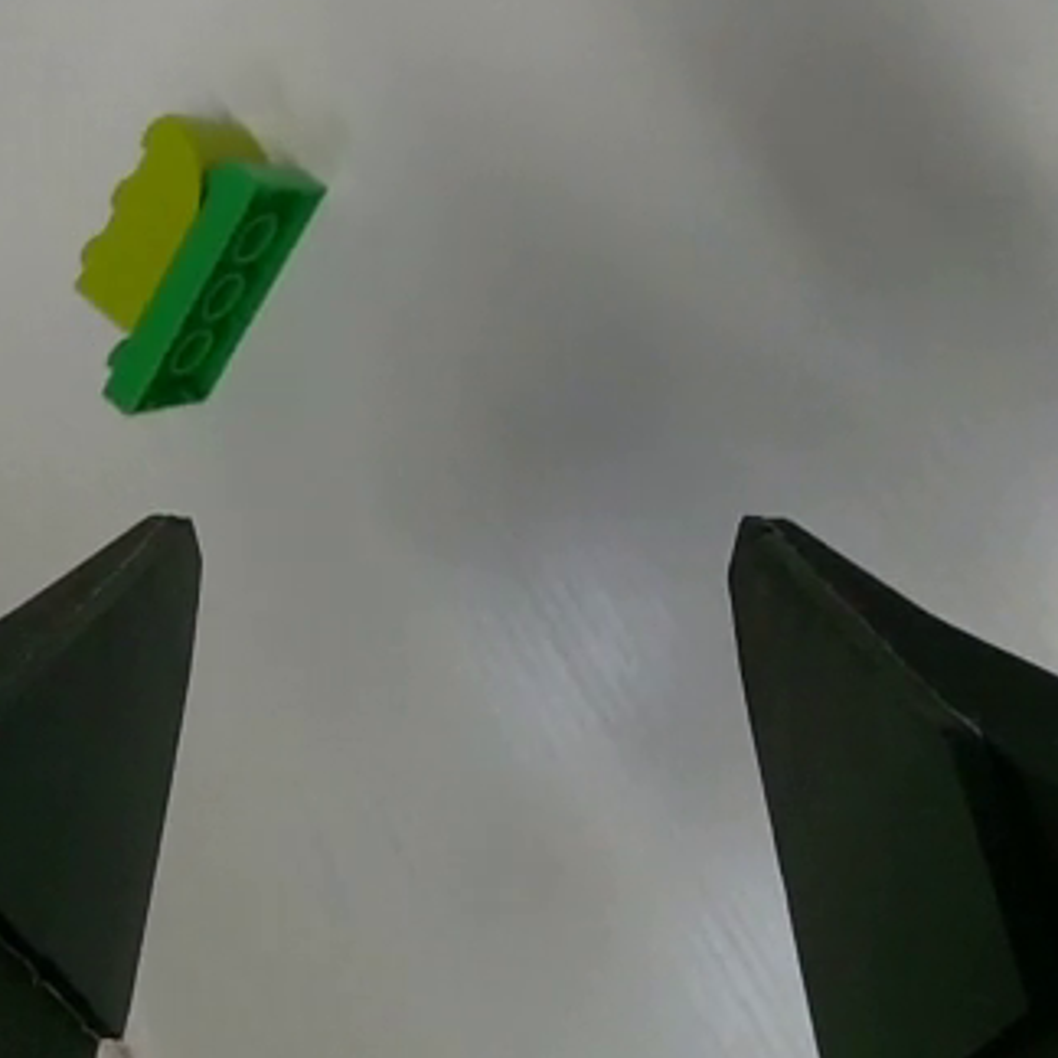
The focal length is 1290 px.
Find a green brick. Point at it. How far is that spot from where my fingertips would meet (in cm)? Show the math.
Where the fingertips would meet: at (459, 556), depth ≈ 14.9 cm
Green brick: at (253, 213), depth ≈ 28.6 cm
Forward = object depth − fingertip depth = 28.6 − 14.9 = 13.7 cm
Right of the fingertips ≈ -4.9 cm
Down from the fingertips ≈ -5.6 cm
Total distance = √(forward² + right² + down²) = √(13.7² + (-4.9)² + (-5.6)²) = 15.6 cm
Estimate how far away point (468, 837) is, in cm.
30.2
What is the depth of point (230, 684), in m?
0.32
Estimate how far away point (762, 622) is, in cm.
13.6
